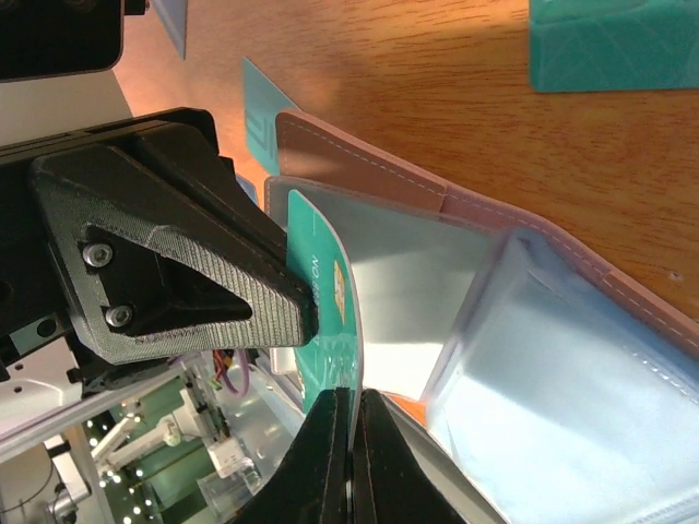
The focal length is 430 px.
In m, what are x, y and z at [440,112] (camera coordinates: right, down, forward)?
(0.026, -0.040, 0.117)

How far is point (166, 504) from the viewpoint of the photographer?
3793mm

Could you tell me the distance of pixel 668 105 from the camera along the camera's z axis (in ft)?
0.244

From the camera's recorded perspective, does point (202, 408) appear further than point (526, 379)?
Yes

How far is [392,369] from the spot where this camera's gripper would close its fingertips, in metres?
0.072

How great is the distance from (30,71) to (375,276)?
0.111 metres

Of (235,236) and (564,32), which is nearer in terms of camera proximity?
(564,32)

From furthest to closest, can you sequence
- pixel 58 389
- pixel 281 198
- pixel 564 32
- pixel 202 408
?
pixel 202 408
pixel 58 389
pixel 281 198
pixel 564 32

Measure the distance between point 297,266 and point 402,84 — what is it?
0.207 feet

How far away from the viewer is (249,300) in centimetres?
10.5

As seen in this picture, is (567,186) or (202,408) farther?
(202,408)

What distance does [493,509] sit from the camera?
0.152m

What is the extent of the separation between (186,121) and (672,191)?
15.5 centimetres

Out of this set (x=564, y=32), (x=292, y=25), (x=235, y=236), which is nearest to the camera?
(x=564, y=32)

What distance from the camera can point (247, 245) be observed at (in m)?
0.106

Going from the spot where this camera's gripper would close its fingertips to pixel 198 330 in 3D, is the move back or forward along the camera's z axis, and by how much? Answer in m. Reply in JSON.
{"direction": "forward", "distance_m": 0.023}

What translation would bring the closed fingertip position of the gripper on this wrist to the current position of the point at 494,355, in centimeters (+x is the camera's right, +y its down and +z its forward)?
(4.0, -0.7, 2.2)

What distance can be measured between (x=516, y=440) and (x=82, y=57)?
0.166m

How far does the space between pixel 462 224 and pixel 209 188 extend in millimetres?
69

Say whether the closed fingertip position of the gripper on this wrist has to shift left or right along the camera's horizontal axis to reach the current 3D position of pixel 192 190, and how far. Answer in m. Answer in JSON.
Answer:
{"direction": "left", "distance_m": 0.043}

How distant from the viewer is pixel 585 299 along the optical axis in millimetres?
92

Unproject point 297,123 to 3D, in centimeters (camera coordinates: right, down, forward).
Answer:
(-1.4, -4.0, 12.6)

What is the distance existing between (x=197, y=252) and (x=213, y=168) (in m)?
0.035

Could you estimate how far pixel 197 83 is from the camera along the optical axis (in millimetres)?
270

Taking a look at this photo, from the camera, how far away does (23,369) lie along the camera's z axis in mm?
347

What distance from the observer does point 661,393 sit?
8.5 cm

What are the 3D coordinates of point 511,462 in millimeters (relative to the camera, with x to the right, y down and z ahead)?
(50, 62, 130)
